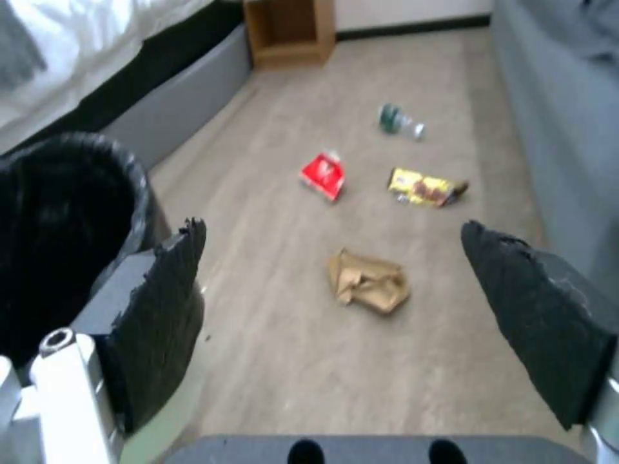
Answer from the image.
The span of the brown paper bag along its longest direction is 17.2cm.
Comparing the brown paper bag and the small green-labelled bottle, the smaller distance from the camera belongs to the brown paper bag.
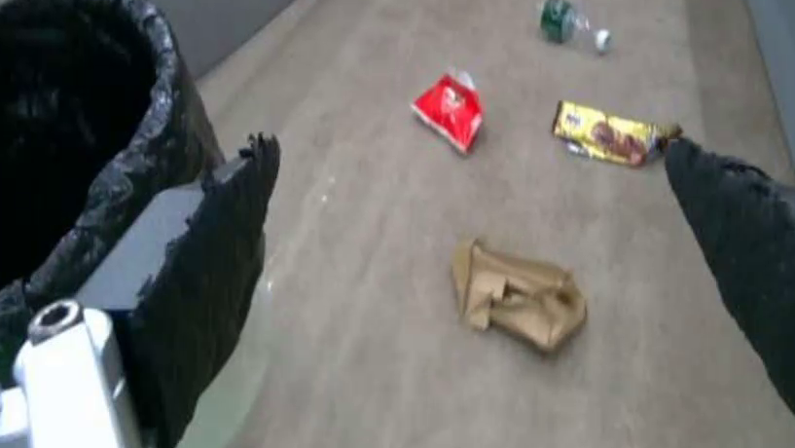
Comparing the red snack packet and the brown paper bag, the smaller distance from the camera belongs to the brown paper bag.
